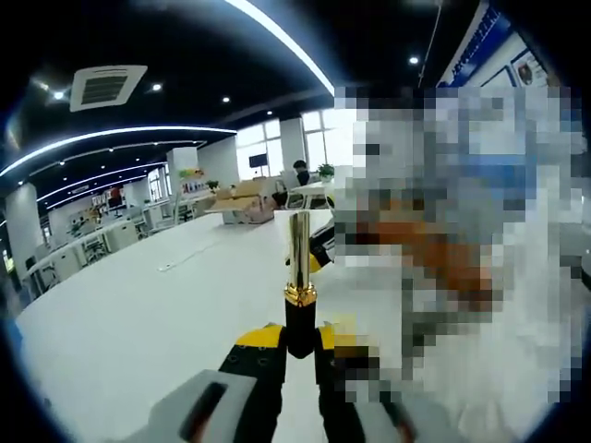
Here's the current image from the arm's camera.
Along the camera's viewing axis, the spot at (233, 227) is 0.9 m out.
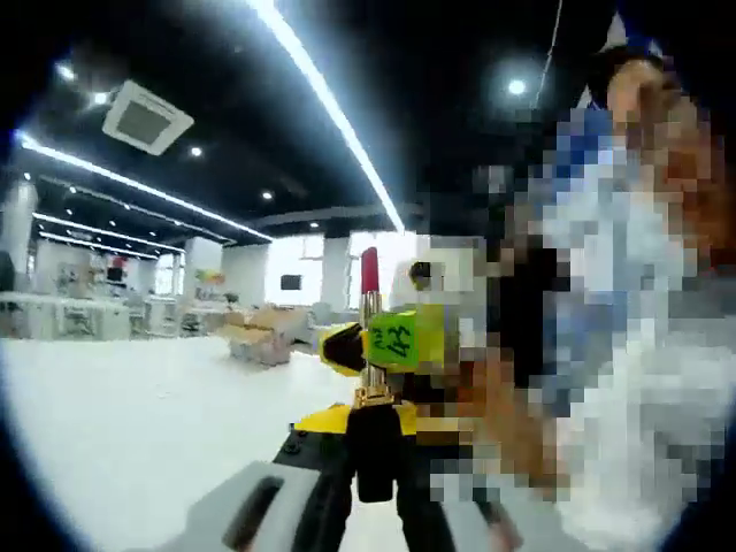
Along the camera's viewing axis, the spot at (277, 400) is 0.5 m out.
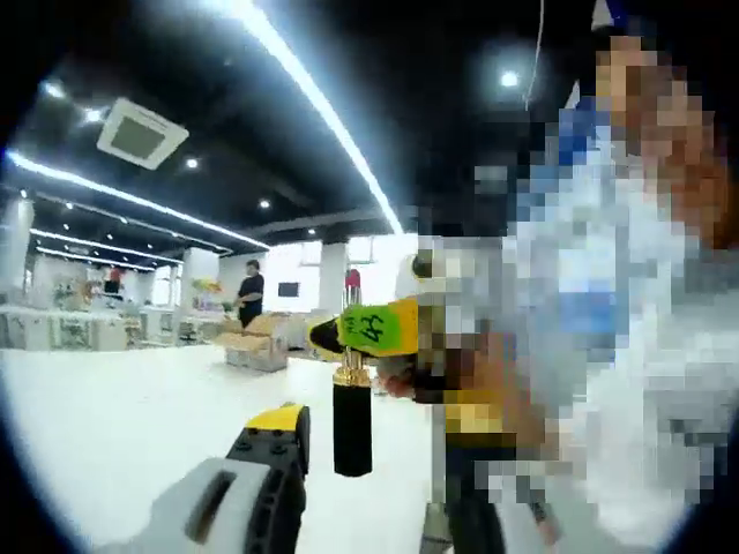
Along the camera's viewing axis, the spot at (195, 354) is 0.8 m out.
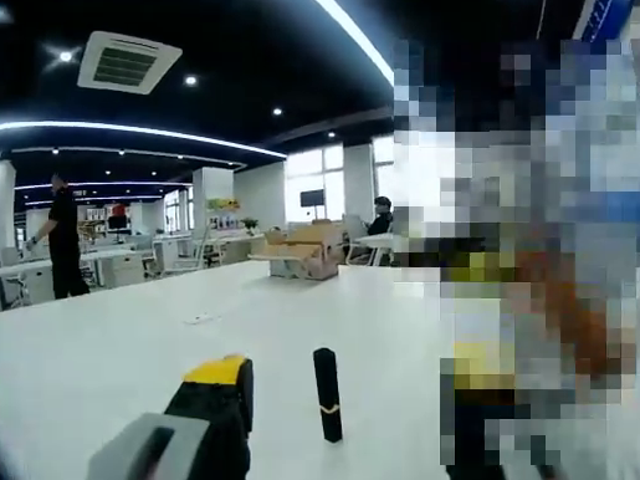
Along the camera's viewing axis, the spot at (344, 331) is 0.5 m out.
